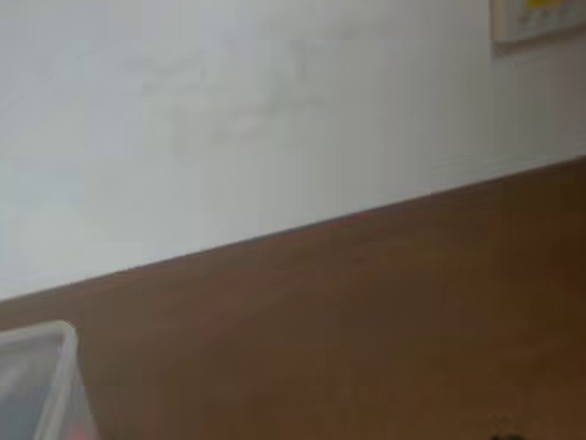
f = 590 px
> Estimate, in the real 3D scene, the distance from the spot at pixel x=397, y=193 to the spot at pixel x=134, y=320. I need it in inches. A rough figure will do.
~12 in
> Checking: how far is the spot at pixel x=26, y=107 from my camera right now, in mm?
Around 543 mm.
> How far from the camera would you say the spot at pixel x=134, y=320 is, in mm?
The spot at pixel x=134, y=320 sits about 524 mm away.
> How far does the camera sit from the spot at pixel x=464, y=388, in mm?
Looks like 385 mm.
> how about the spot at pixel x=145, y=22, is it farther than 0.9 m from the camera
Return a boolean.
false
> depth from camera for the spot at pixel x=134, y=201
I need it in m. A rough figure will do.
Estimated at 0.60 m.
